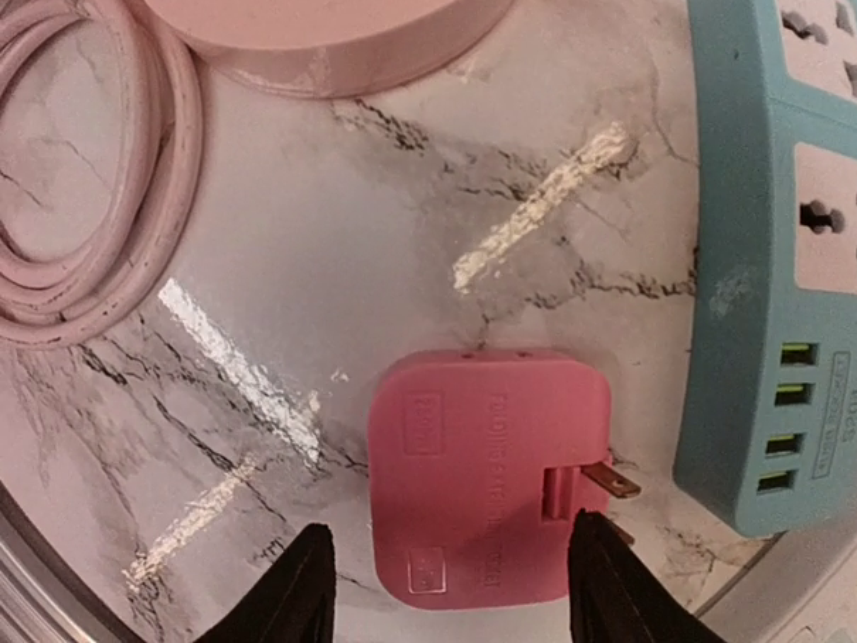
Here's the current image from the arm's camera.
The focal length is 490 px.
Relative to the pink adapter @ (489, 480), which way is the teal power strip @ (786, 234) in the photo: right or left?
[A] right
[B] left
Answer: [A]
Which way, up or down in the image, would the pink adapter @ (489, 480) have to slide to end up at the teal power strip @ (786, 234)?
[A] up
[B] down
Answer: [A]
